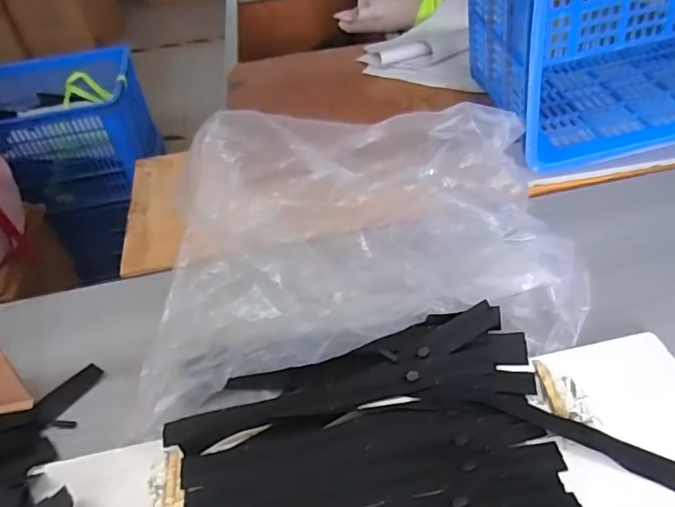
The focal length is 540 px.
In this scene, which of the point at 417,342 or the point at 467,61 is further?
the point at 467,61

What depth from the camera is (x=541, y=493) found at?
47.7cm

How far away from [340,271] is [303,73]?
1.996 feet

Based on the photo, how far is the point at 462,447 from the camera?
19.96 inches

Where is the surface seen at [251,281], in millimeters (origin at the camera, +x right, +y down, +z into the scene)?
(-107, 35, 681)

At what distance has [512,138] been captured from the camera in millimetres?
786

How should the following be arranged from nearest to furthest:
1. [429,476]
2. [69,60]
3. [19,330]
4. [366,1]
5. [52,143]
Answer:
[429,476] < [19,330] < [366,1] < [52,143] < [69,60]

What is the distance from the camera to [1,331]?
0.702 metres

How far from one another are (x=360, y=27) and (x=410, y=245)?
849 mm

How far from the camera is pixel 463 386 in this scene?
563mm

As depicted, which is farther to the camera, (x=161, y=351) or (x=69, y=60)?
(x=69, y=60)

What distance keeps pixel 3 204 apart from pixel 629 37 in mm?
1327

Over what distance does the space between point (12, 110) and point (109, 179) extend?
1.518ft

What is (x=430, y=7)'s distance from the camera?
1251mm

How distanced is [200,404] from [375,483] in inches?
8.19

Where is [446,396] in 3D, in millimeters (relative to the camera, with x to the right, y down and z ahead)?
(113, 149, 555)

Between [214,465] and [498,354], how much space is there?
31.9 centimetres

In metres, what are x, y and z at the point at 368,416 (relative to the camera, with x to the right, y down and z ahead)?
(0.033, 0.168, 0.552)

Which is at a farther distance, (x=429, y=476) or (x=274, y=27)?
(x=274, y=27)

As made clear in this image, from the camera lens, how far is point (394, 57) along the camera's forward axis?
109.9 centimetres

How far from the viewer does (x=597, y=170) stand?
0.802m

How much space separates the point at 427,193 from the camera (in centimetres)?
57.9

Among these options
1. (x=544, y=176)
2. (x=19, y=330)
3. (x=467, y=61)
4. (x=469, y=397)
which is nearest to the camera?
(x=469, y=397)
